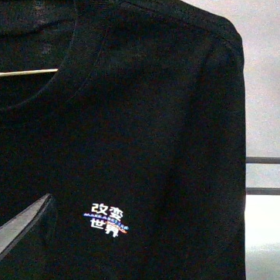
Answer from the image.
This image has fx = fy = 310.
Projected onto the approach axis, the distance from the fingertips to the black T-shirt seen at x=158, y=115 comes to 15 cm.
